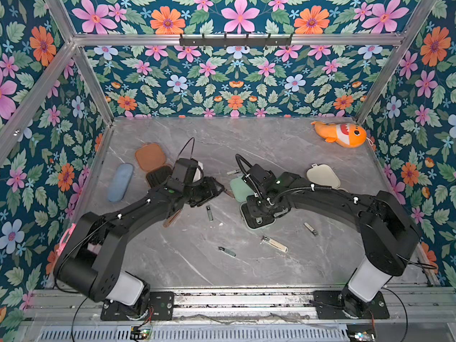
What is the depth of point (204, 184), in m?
0.806
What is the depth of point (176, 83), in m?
1.115
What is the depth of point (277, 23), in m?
0.923
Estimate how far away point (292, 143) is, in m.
1.143
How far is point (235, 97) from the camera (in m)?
1.174
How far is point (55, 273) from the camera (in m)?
0.448
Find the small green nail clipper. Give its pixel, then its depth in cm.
(228, 251), 85.1 cm
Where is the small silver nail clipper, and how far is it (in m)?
(311, 229), 0.892 m
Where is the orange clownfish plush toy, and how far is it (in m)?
(346, 134), 1.057 m
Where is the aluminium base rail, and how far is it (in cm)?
(40, 305), 76.9 cm
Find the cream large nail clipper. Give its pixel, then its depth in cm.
(267, 240), 86.7 cm
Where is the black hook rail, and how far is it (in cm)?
(225, 41), 94.0 cm
